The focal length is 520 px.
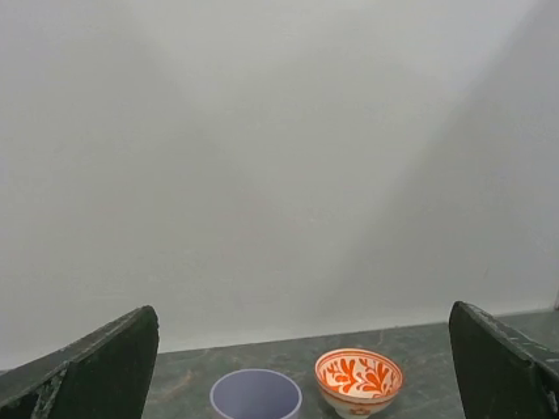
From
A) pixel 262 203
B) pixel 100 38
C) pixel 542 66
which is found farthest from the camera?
pixel 542 66

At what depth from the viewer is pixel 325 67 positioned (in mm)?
757

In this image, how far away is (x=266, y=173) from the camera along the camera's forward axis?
77.5 cm

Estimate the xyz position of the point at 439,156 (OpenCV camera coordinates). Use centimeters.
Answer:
(26.8, -8.8, 85.7)

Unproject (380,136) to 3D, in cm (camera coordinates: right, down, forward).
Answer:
(15.9, -11.4, 81.4)

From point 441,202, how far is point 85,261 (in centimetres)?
58.1

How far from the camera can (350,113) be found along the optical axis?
788 millimetres

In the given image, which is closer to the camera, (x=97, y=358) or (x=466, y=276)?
(x=97, y=358)

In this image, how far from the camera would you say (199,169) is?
0.744m

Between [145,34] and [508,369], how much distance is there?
66.3cm

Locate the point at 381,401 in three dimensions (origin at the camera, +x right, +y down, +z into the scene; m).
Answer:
(0.125, 0.235, 0.606)

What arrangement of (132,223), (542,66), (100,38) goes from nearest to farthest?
(100,38) → (132,223) → (542,66)

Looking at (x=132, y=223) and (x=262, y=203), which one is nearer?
(x=132, y=223)

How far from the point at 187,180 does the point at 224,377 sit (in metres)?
0.327

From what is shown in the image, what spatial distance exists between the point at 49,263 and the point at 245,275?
280 mm

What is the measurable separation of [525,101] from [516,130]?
5.0cm

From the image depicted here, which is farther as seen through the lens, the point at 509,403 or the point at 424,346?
the point at 424,346

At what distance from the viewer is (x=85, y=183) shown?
0.704 metres

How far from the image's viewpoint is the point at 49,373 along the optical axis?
0.091 m

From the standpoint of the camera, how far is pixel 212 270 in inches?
31.17

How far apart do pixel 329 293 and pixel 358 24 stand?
16.76 inches

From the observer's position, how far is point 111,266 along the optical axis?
29.27 inches

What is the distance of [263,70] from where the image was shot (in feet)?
2.402
